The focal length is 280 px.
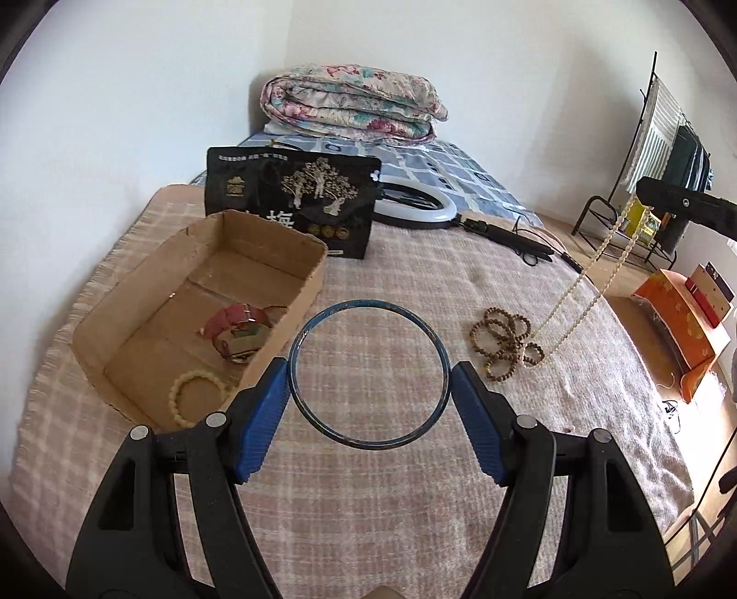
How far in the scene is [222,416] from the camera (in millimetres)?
72

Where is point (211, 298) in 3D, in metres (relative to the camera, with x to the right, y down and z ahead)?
(-0.182, 0.009, 0.293)

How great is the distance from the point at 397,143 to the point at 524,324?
966mm

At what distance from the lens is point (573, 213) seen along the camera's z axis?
1.846 metres

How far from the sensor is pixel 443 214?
0.521 metres

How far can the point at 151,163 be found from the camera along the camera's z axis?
15.64 inches

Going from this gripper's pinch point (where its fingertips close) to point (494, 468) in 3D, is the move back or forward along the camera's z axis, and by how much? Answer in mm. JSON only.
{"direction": "back", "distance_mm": 67}

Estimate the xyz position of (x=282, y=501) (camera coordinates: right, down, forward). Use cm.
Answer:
(-6.7, 16.3, 16.8)

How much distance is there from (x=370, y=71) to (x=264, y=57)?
0.458 meters

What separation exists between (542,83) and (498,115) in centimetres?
43.7

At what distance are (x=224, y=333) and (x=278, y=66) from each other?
1.480 metres

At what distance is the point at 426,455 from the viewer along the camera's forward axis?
0.216 m

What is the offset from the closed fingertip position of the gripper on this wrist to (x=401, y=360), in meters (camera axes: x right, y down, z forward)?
(0.034, 0.037, 0.160)

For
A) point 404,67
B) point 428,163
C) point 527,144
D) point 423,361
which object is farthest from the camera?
point 527,144

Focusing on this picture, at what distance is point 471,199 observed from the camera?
74.0 centimetres

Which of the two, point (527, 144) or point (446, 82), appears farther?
point (527, 144)

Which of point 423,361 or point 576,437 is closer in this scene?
point 576,437

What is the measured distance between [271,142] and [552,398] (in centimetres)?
106.4

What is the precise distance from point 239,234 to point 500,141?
176.4 centimetres

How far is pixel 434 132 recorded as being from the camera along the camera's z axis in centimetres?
103.7

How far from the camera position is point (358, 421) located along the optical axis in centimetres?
23.2

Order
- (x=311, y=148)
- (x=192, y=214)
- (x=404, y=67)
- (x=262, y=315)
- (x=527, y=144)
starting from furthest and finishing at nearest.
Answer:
(x=527, y=144) → (x=404, y=67) → (x=311, y=148) → (x=192, y=214) → (x=262, y=315)

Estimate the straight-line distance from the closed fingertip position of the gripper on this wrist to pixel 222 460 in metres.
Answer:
0.083

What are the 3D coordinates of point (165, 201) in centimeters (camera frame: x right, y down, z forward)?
(-39.5, -17.2, 42.7)

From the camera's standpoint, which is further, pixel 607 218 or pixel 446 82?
pixel 607 218

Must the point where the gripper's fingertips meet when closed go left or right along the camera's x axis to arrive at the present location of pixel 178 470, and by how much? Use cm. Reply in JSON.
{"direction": "left", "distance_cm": 5.5}

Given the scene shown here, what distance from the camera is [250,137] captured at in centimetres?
96.3
